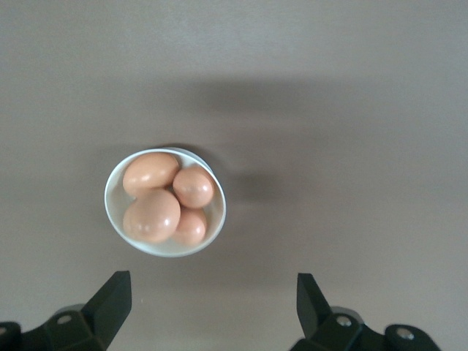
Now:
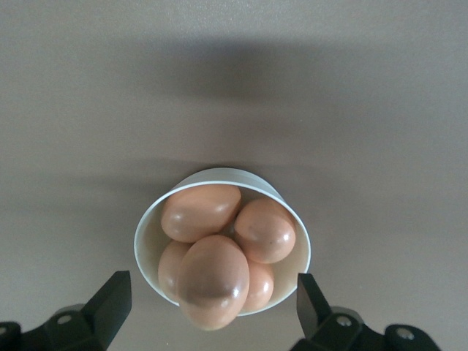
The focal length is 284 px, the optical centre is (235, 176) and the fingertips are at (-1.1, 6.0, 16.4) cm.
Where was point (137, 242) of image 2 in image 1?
[106, 200]
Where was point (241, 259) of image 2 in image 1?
[174, 202]
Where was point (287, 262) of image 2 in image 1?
[215, 211]
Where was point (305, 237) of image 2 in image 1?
[220, 189]
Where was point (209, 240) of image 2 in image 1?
[153, 191]
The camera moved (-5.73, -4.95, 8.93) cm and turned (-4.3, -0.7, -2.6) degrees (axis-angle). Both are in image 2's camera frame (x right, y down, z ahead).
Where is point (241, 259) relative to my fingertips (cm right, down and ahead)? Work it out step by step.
In image 1: (174, 202)
Lens distortion: small
With the camera's turn undone = (174, 202) rotated by (4.3, 0.7, 2.6) degrees = (177, 178)
Parallax in y = 178 - 259 = -81 px
Pixels from centre = 178 - 176 = 2 px
Depth = (focal length * move down - pixels from centre * move ahead) / parallax = (284 * (-4.95) - 2 * 8.93) / (-81) = (-1405.8 - 17.86) / (-81) = -1423.66 / (-81) = 17.6 cm
Right of the camera = (x - centre x) * depth / focal length = (241 - 235) * 17.6 / 284 = 0.4 cm
Down from the camera = (y - centre y) * depth / focal length = (259 - 176) * 17.6 / 284 = 5.1 cm
From the fingertips = (right, down, depth) - fingertips = (0.4, 5.1, 17.6) - (-1.1, 6.0, 16.4) = (1.5, -0.9, 1.2) cm
Between the fingers? maybe
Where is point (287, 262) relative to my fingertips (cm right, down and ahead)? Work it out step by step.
In image 1: (215, 211)
Lens distortion: small
With the camera's turn undone = (215, 211) rotated by (4.3, 0.7, 2.6) degrees = (218, 189)
Parallax in y = 189 - 262 = -73 px
Pixels from centre = 189 - 176 = 13 px
Depth = (focal length * move down - pixels from centre * move ahead) / parallax = (284 * (-4.95) - 13 * 8.93) / (-73) = (-1405.8 - 116.09) / (-73) = -1521.89 / (-73) = 20.8 cm
Right of the camera = (x - centre x) * depth / focal length = (287 - 235) * 20.8 / 284 = 3.8 cm
Down from the camera = (y - centre y) * depth / focal length = (262 - 176) * 20.8 / 284 = 6.3 cm
From the fingertips = (right, down, depth) - fingertips = (3.8, 6.3, 20.8) - (-1.1, 6.0, 16.4) = (4.9, 0.3, 4.4) cm
Between the fingers? no
